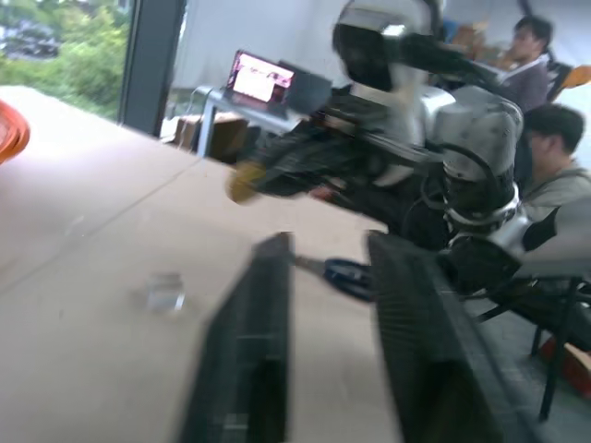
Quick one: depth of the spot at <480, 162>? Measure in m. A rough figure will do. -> 0.29 m.
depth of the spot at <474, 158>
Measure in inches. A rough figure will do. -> 11 in.
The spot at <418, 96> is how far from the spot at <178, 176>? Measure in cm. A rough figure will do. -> 43 cm.
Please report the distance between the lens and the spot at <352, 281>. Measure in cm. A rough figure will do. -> 45 cm.
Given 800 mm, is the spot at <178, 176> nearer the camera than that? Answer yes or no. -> Yes.
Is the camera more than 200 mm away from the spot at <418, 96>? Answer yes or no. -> Yes.
